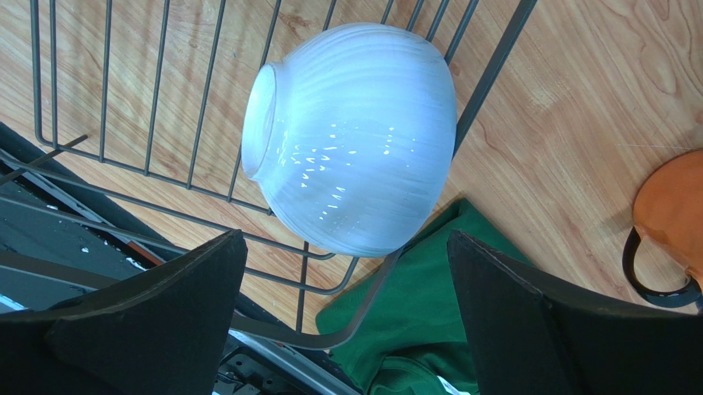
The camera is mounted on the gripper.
- Are the parallel jaws to the right of the dish rack at pixel (316,342)?
a. Yes b. No
- a.
- Seen in this image, does the orange mug lie left or right of the gripper?
a. left b. right
- b.
- Moving the orange mug toward the white ribbed bowl at pixel (350,118): is that a move to the left or to the right in this view?
a. left b. right
- a.
